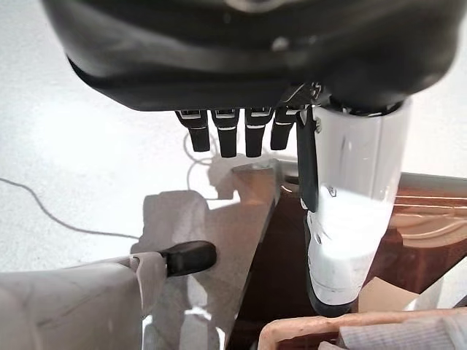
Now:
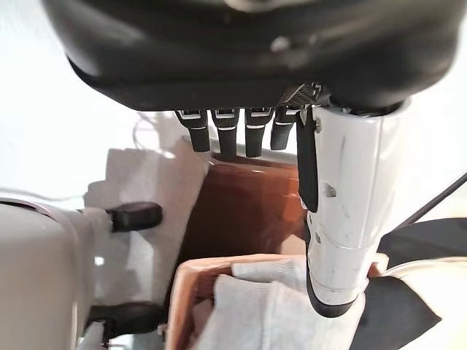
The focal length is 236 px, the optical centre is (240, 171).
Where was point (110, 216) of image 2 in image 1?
[164, 259]
